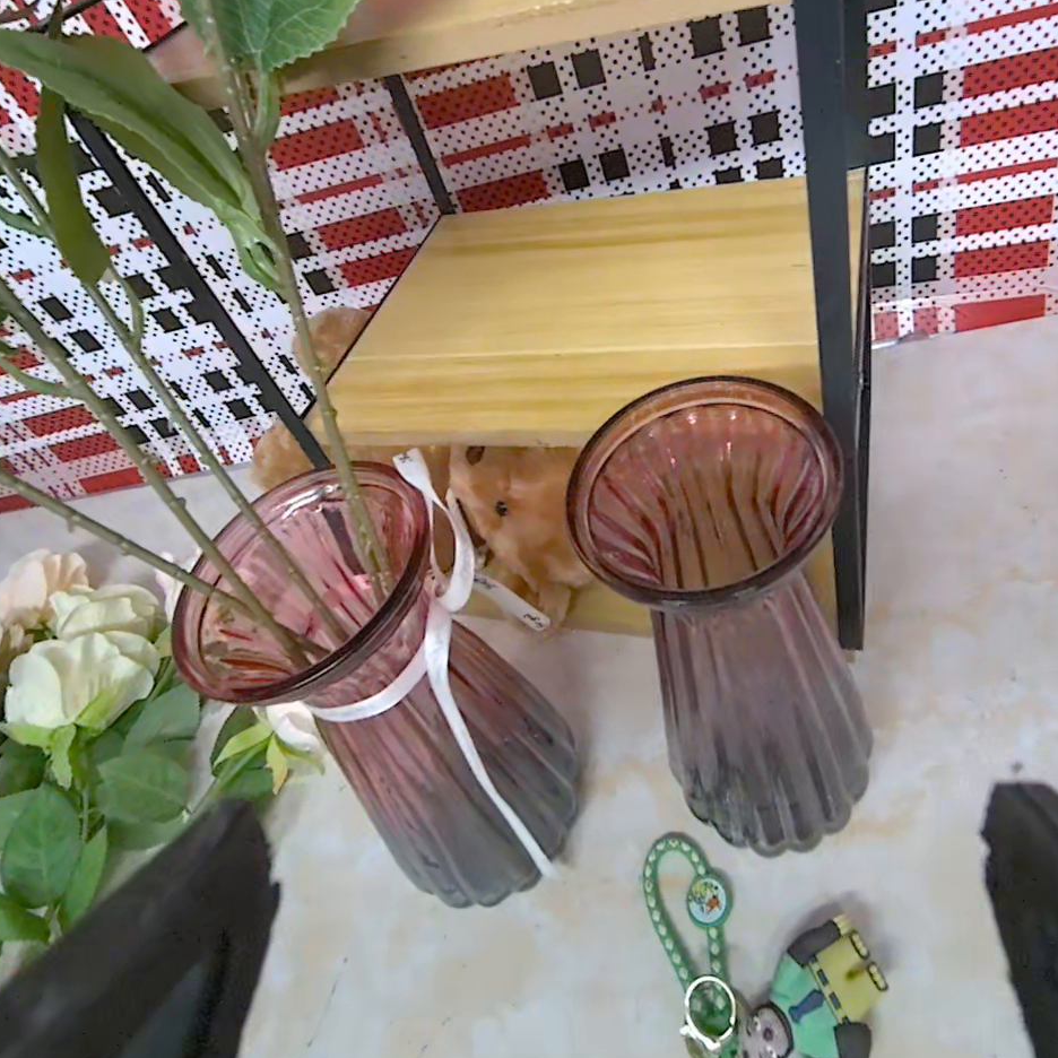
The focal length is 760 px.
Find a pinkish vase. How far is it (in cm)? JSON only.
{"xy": [710, 474], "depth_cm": 30.4}
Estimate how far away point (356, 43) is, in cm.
24.8
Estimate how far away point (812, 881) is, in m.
0.364
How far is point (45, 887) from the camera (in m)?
0.436
